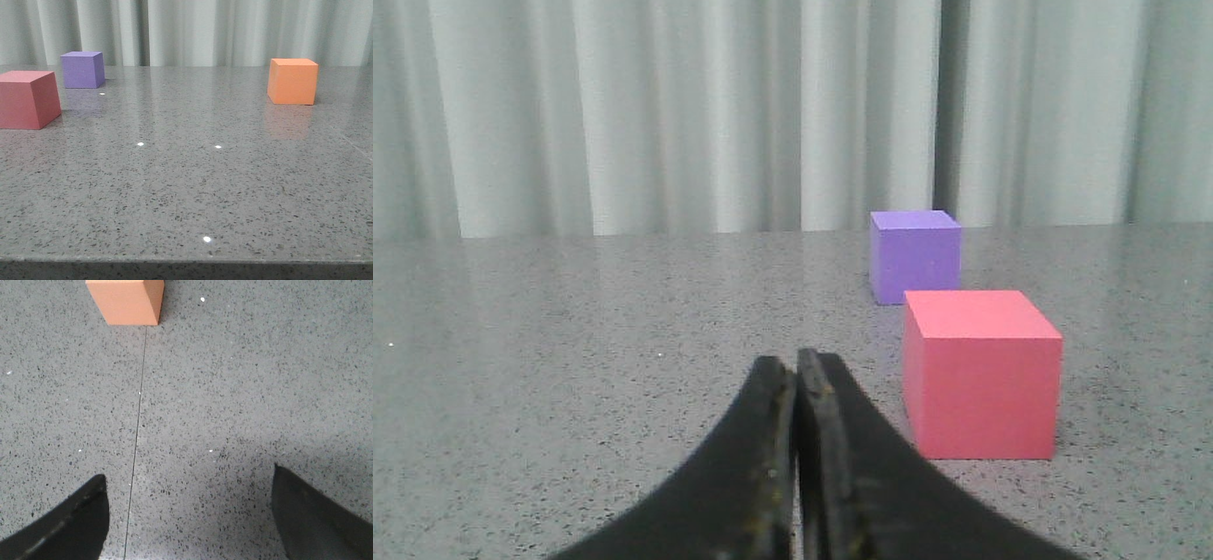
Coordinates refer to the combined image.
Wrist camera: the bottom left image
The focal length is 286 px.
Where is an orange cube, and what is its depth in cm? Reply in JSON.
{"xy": [123, 299], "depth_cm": 30.2}
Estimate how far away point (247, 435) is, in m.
0.27
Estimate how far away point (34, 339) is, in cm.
34.3
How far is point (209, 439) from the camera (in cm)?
27.4
